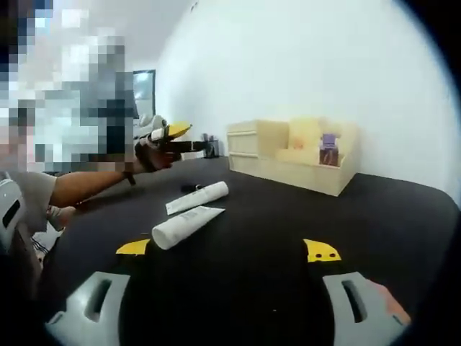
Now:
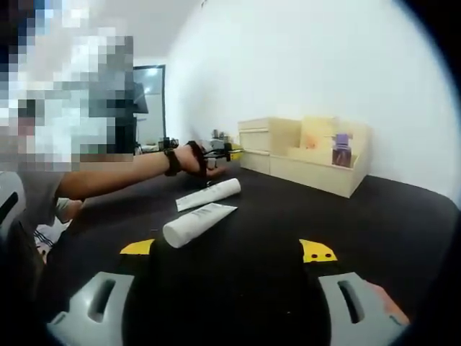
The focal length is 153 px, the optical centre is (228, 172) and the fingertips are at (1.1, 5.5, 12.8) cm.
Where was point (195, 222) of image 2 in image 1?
[183, 225]
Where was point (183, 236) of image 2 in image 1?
[171, 239]
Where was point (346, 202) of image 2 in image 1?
[335, 201]
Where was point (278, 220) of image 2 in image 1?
[266, 221]
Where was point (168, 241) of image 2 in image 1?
[157, 243]
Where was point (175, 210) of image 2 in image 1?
[165, 213]
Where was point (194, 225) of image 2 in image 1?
[182, 228]
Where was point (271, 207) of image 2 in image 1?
[258, 209]
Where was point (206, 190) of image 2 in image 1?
[194, 194]
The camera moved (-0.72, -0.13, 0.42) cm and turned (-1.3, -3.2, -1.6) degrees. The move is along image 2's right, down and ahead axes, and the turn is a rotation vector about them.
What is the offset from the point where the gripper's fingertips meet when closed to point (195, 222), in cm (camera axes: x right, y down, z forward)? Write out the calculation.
Match in image 1: (183, 225)
Lens distortion: small
Without the rotation = (183, 225) rotated by (1.3, 3.2, 1.6) degrees = (191, 219)
Disparity in x = 191 − 195 = -4 px, too small to triangulate
Depth by eye ≈ 15.7 cm
Right of the camera ≈ -3.6 cm
Down from the camera ≈ 5.4 cm
From the fingertips = (right, down, depth) − fingertips = (-3.6, 5.4, 15.7) − (1.1, 5.5, 12.8) = (-4.7, -0.1, 2.9) cm
Would closing now pinch that exact spot? no
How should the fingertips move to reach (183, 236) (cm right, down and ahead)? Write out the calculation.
Match in image 1: (171, 239)
Lens distortion: too large to triangulate
Depth by eye ≈ 13.7 cm
Right of the camera ≈ -4.5 cm
Down from the camera ≈ 6.3 cm
From the fingertips = (right, down, depth) − fingertips = (-4.5, 6.3, 13.7) − (1.1, 5.5, 12.8) = (-5.6, 0.8, 0.9) cm
Would closing now pinch that exact spot? no
